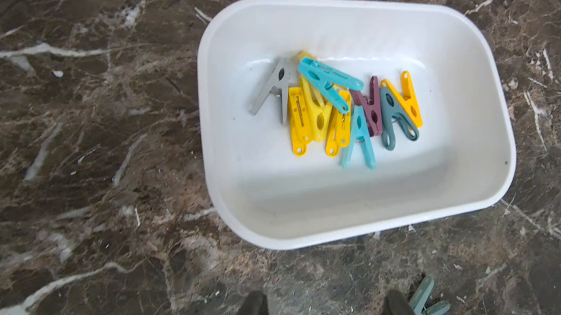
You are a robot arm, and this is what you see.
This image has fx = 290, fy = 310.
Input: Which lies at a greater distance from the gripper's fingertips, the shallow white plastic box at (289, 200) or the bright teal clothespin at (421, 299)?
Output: The bright teal clothespin
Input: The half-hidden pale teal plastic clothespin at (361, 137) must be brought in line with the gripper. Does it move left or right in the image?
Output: Left
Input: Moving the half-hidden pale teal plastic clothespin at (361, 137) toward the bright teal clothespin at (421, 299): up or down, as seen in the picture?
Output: Down
